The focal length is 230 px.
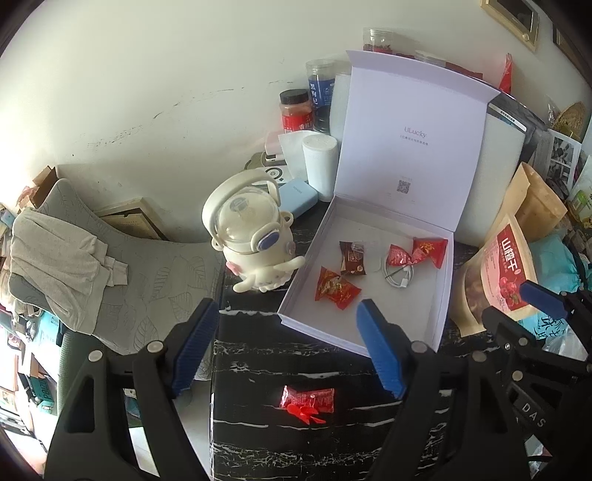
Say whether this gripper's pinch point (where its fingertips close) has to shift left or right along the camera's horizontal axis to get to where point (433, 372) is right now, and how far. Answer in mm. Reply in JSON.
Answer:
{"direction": "right", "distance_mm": 49}

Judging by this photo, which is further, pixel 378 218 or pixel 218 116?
pixel 218 116

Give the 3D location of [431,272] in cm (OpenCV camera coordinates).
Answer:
(24.0, 5.8, 32.2)

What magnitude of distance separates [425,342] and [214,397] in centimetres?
32.1

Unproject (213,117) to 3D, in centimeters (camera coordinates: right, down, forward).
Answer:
(-17.7, -28.4, 46.6)

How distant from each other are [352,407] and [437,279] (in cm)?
23.5

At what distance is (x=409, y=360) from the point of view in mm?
65

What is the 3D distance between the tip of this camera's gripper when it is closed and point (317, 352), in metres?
0.210

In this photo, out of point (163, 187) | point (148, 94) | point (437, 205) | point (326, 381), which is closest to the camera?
point (326, 381)

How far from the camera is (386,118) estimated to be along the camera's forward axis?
279mm

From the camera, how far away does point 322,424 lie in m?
0.229

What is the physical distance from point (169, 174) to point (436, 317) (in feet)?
2.423

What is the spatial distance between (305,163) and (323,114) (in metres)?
0.098

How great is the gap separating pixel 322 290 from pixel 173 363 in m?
0.266

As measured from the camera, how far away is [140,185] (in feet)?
2.096

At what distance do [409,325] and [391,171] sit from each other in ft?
0.768

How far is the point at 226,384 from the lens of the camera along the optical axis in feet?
0.910

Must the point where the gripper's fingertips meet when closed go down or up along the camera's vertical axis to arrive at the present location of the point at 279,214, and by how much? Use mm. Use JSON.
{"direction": "up", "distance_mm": 62}

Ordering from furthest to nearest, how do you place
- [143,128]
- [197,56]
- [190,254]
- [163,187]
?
[190,254]
[163,187]
[143,128]
[197,56]

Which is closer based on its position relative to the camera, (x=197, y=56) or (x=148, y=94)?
(x=197, y=56)

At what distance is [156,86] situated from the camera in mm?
379

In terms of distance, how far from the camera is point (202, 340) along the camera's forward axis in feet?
0.279

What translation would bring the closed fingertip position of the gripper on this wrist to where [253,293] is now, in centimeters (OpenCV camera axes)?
(-5.5, 5.5, 22.4)

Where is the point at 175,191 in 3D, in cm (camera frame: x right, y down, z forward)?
(-37.0, -14.9, 67.0)

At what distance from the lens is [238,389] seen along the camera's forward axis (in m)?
0.272

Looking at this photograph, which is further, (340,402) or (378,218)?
(378,218)

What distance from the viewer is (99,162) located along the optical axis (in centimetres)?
53.4
